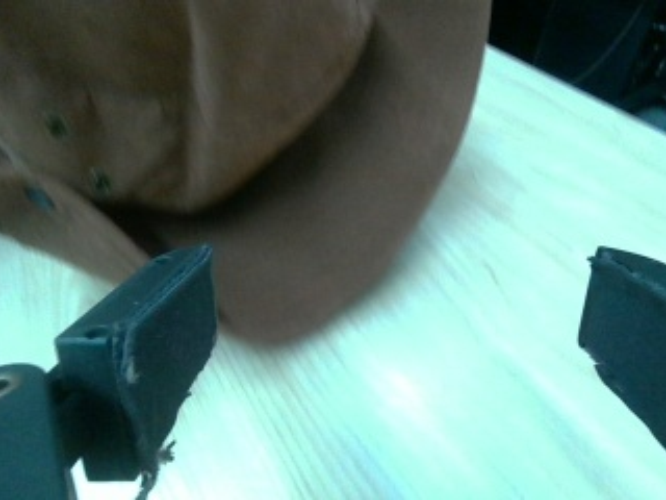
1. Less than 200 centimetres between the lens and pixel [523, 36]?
yes
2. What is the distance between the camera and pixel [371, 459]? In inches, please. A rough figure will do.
approx. 8 inches
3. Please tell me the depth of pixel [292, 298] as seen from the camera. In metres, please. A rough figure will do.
approx. 0.27 metres
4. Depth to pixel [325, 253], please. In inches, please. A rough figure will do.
approx. 11 inches
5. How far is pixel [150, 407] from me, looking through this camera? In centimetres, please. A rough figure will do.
approx. 7 centimetres
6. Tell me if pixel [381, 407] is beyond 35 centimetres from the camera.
no
